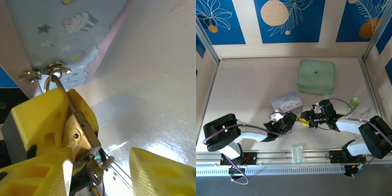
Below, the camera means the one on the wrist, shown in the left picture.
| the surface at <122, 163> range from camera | 11 in |
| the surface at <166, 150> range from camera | 6 in |
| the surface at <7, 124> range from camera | 5 in |
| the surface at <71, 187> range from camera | 5 in |
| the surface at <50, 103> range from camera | 4 in |
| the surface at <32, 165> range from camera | 3 in |
